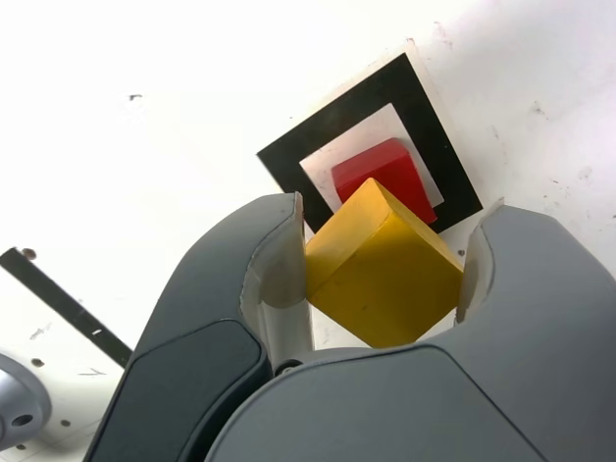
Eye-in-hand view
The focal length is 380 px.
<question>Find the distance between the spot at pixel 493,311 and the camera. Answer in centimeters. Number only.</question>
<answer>6.7</answer>
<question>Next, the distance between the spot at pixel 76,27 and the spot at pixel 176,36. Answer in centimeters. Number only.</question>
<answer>5.1</answer>
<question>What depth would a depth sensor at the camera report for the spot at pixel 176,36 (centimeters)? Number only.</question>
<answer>19.6</answer>
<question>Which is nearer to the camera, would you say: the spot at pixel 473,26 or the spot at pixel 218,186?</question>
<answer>spot at pixel 473,26</answer>
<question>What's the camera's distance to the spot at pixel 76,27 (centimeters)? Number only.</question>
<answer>19.4</answer>
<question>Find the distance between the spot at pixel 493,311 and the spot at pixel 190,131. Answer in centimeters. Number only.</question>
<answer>19.3</answer>
